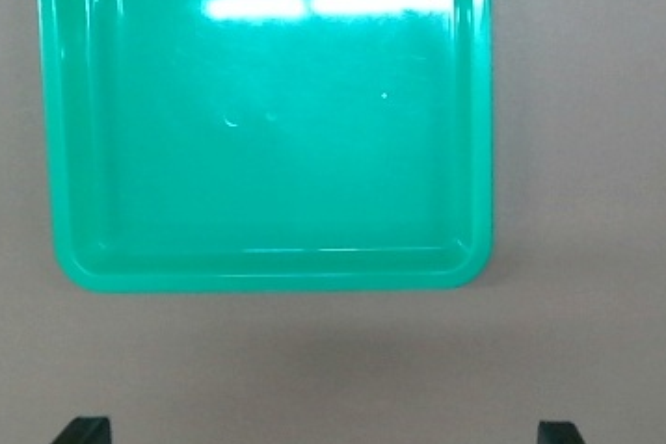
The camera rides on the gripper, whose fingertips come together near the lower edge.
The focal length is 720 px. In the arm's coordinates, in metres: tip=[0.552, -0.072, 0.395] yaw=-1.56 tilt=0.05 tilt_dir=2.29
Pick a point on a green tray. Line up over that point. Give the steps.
Green tray: at (268, 101)
Where the gripper would land: (379, 181)
Error right in the image: about -0.085 m
Error up in the image: about 0.064 m
Image right, in the arm's axes = (cos(yaw), sin(yaw)) = (cos(-1.56), sin(-1.56)) = (0.011, -1.000)
Image up, in the arm's axes = (-sin(yaw), cos(yaw)) = (1.000, 0.011)
Move = error right * image right + error up * image up = -0.085 * (0.011, -1.000) + 0.064 * (1.000, 0.011) = (0.063, 0.086) m
Goal = tip + move = (0.552, -0.072) + (0.063, 0.086) = (0.615, 0.014) m
Distance to move = sqrt(0.063^2 + 0.086^2) = 0.107 m
Lined up already (within 0.02 m)? 0.107 >= 0.02, so no
